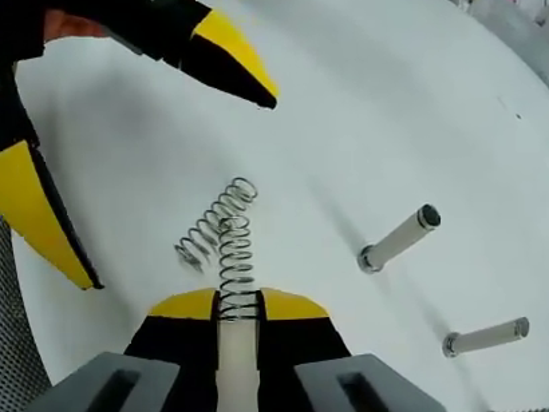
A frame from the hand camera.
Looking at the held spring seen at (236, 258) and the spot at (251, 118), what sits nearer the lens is the held spring seen at (236, 258).
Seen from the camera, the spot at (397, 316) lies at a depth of 14.4 cm.
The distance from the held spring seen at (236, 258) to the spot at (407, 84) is 25.7 cm.
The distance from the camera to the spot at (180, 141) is 17.4 cm.
